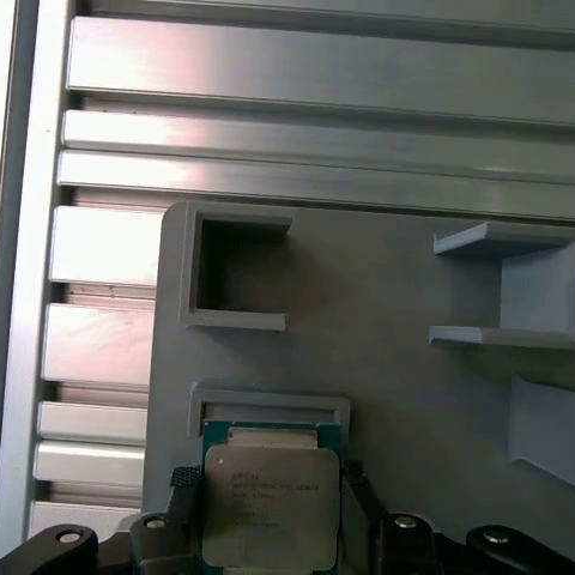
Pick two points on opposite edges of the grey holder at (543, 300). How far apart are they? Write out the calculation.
Real span ≈ 3.5 cm
Edges: (506, 344), (512, 233)
Span in the image = √((512 − 506)² + (344 − 233)²) = 111 px
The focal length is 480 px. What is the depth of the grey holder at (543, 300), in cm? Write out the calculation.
Distance from the camera = focal length × real span ÷ span in the image = 480 × 3.5 ÷ 111 = 15.1 cm
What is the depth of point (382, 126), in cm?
19.7
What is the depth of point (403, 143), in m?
0.196
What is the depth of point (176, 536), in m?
0.105
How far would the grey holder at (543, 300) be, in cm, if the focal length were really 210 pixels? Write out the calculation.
Distance from the camera = focal length × real span ÷ span in the image = 210 × 3.5 ÷ 111 = 6.6 cm
